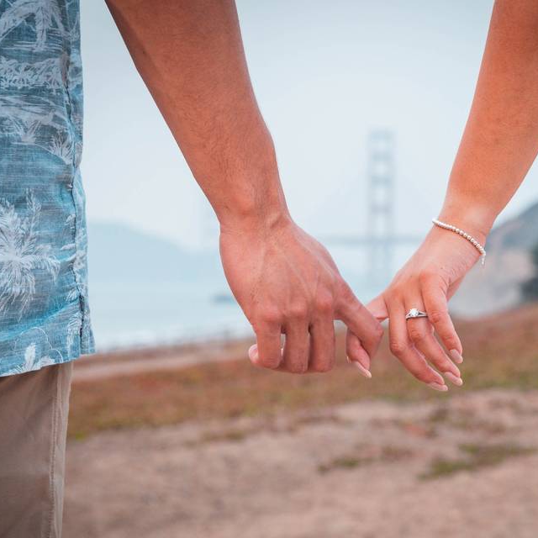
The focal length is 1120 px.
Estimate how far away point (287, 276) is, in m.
1.006
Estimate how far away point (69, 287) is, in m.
0.954
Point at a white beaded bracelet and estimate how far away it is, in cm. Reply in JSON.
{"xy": [462, 234], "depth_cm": 103.6}
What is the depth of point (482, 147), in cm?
102.7
